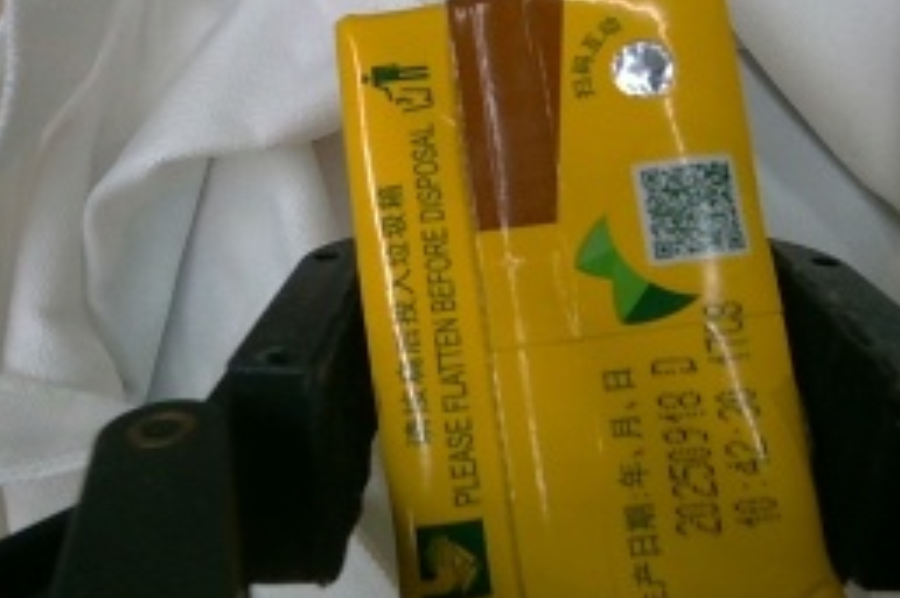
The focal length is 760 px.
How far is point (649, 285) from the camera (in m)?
0.071
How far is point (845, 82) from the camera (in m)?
0.168
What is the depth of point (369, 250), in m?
0.073
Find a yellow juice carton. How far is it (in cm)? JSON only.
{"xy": [597, 267], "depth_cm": 7.2}
